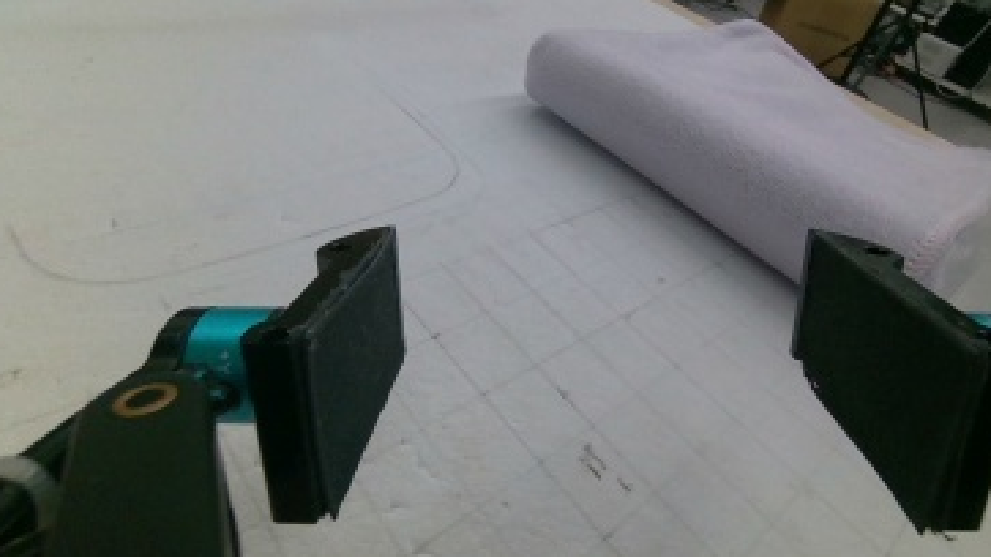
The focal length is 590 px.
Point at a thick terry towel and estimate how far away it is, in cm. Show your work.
Pixel: (702, 102)
Endpoints: (542, 41), (954, 236)
Apparent size = √((954 - 542)² + (236 - 41)²) = 456 px
Actual size ≈ 18.3 cm
Distance from the camera = focal length · actual size / apparent size = 590 · 18.3 / 456 = 23.7 cm
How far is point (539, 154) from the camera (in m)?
0.268
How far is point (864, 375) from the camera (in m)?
0.080
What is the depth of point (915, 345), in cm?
7.2
